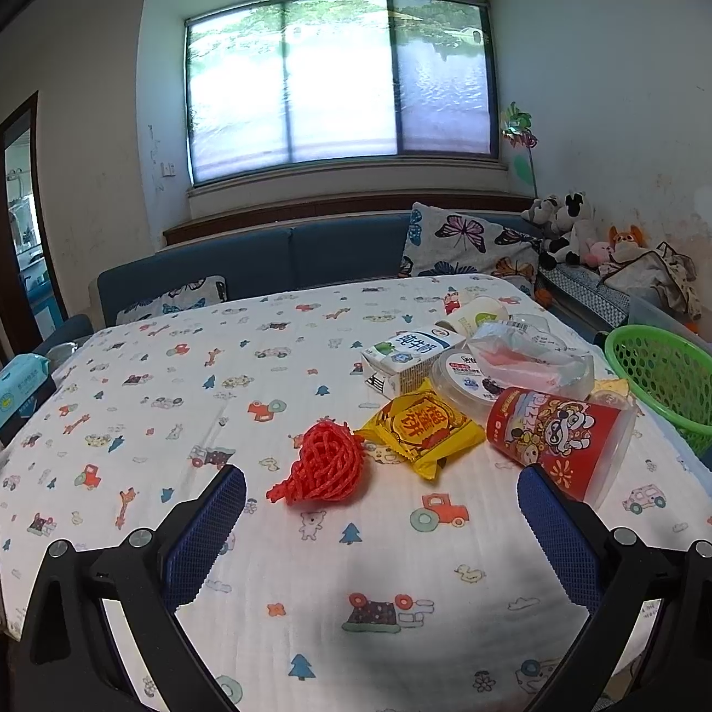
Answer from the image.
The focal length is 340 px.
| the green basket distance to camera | 46.5 cm |
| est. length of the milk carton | 12.0 cm |
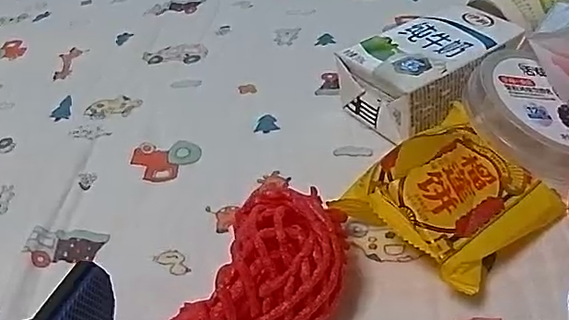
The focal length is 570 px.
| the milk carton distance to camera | 30.8 cm |
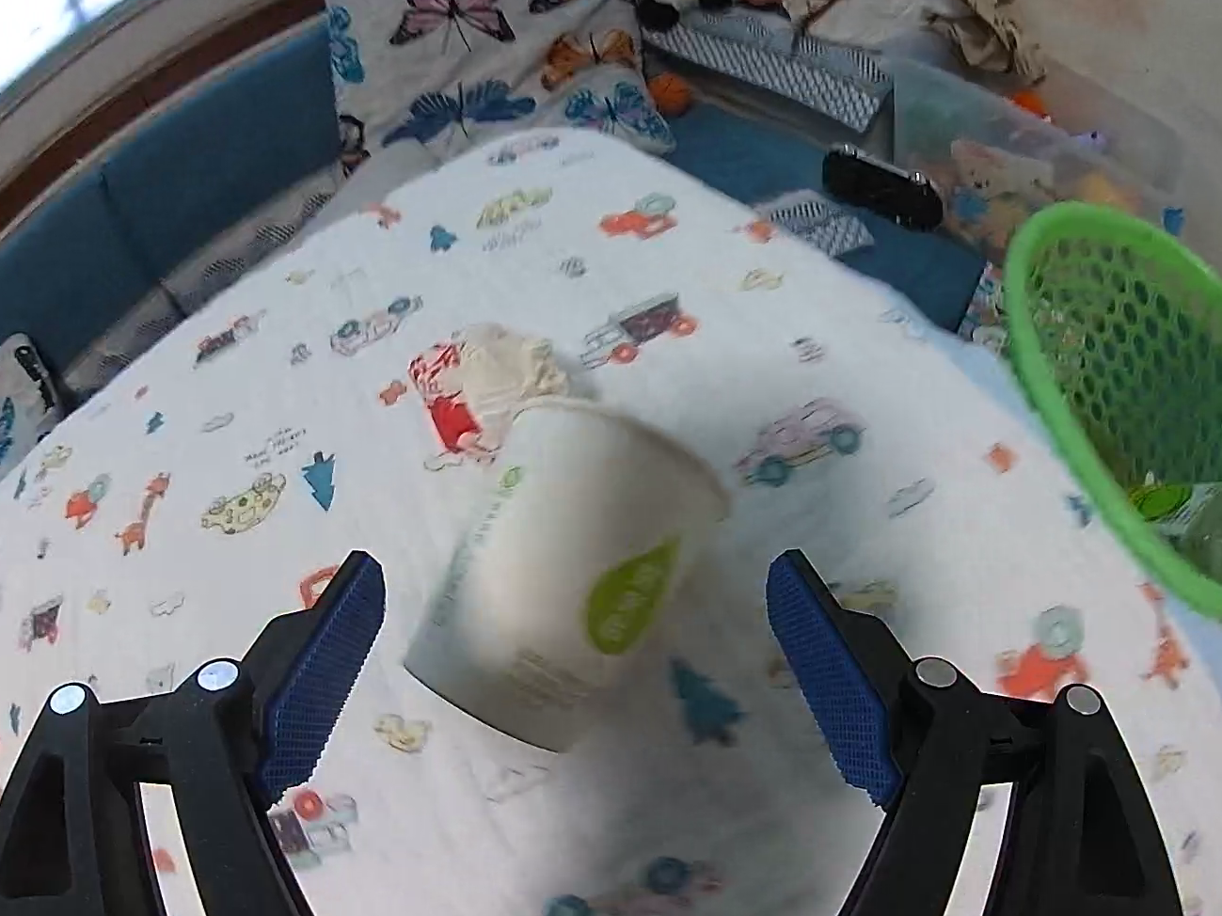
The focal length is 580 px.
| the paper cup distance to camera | 13.6 cm |
